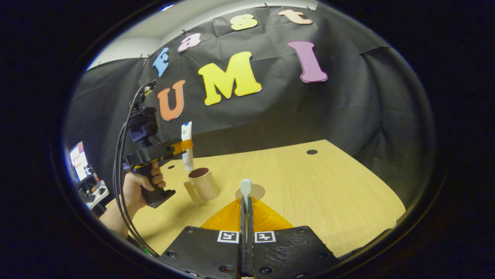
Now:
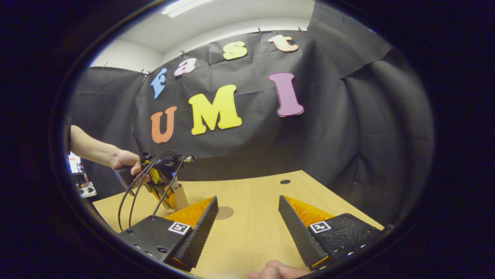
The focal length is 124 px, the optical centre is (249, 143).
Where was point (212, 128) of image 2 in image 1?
[227, 96]
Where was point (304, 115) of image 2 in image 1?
[328, 83]
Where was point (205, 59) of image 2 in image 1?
[211, 32]
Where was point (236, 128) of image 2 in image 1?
[255, 94]
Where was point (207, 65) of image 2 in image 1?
[214, 37]
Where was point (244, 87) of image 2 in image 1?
[260, 54]
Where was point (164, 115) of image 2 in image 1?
[172, 91]
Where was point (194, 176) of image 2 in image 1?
[212, 150]
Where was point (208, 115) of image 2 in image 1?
[222, 83]
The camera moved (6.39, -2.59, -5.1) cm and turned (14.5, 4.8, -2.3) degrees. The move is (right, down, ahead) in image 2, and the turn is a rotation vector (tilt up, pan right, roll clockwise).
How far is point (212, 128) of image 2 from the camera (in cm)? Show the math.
Match in image 1: (227, 96)
Lens distortion: too large to triangulate
Estimated depth ~ 73.5 cm
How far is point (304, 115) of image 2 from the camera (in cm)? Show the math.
Match in image 1: (328, 83)
Lens distortion: too large to triangulate
Estimated depth ~ 60.9 cm
